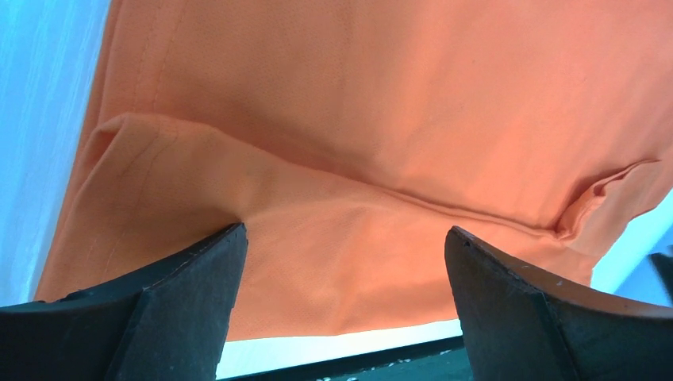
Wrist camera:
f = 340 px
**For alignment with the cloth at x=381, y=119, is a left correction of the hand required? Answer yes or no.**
No.

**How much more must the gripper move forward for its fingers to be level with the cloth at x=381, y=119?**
4.6 cm.

